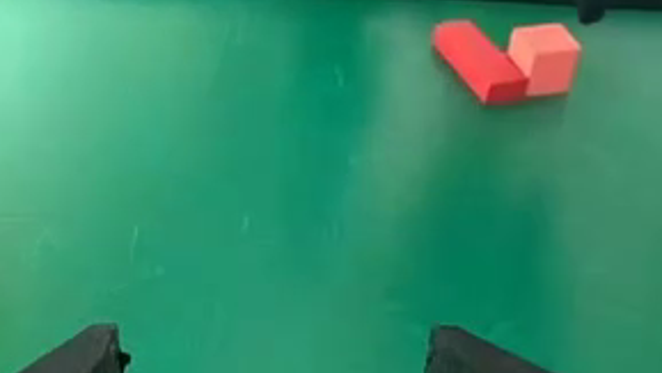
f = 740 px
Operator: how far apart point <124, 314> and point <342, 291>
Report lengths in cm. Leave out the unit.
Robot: 10.2
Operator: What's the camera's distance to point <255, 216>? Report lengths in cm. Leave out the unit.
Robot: 38.6
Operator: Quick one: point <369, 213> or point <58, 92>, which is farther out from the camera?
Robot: point <58, 92>
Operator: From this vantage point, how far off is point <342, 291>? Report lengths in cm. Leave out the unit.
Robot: 35.0
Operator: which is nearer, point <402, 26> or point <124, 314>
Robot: point <124, 314>
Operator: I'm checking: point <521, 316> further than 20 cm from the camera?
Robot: yes
